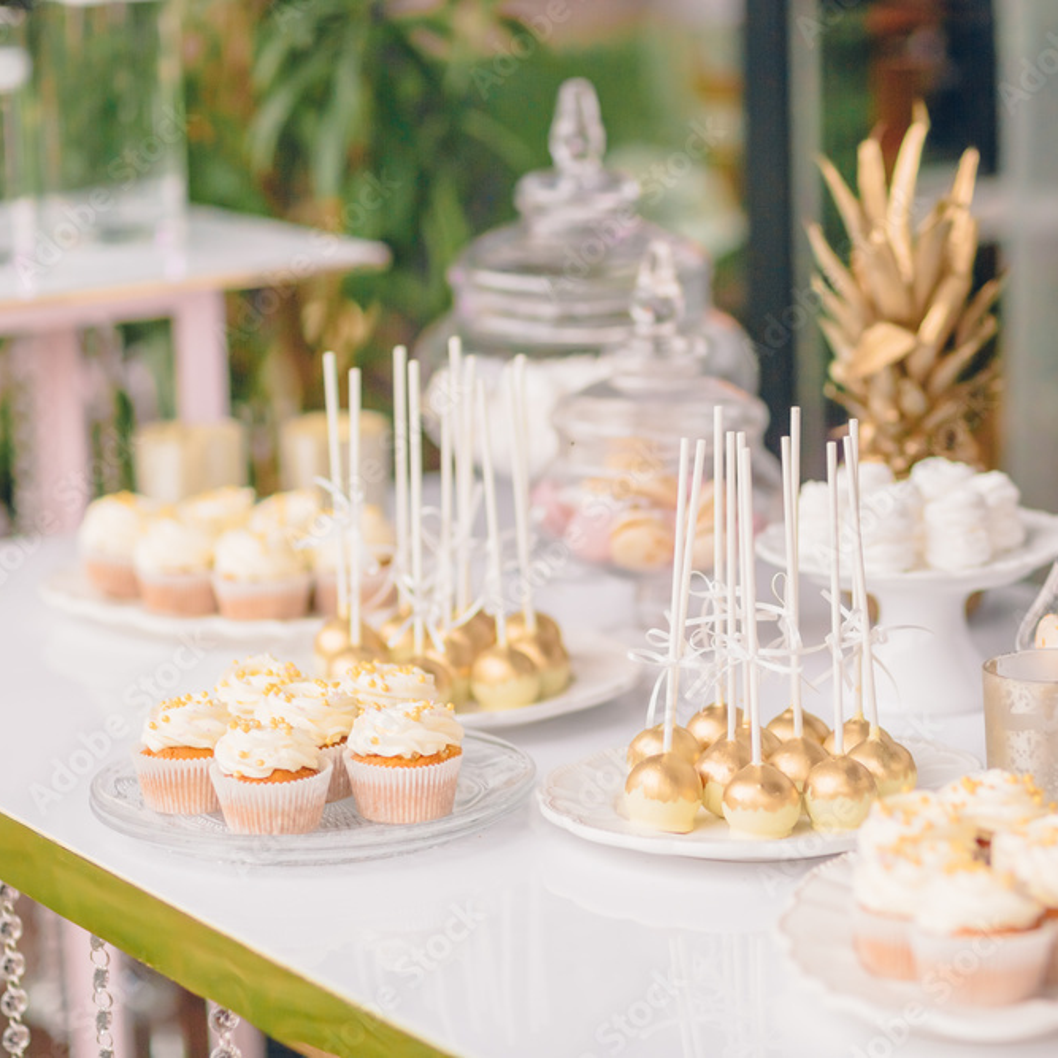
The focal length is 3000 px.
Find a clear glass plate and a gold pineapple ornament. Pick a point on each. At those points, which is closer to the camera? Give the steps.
Clear glass plate: at (340, 822), depth ≈ 161.8 cm
Gold pineapple ornament: at (909, 311), depth ≈ 188.7 cm
Comparison: 161.8 < 188.7
Closer to the camera: clear glass plate
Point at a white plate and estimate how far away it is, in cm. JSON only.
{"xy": [713, 838], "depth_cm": 155.5}
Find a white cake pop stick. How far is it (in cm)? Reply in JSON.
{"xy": [749, 590], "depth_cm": 154.9}
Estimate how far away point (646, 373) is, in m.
1.95
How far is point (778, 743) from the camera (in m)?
1.59
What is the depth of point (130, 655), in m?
1.94
